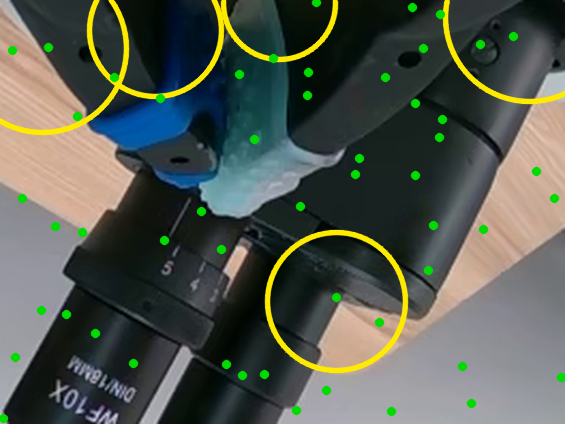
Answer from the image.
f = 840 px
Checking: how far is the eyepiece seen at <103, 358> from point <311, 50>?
99 mm
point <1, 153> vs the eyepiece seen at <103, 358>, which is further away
Point <1, 153>
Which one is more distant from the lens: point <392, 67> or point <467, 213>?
Point <467, 213>
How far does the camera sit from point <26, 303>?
1259 mm
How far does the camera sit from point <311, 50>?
104 mm
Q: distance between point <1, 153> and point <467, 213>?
457 mm
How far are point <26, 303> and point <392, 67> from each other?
1244 mm
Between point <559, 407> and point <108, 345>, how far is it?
1315 mm
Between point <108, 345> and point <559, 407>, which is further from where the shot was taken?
Point <559, 407>
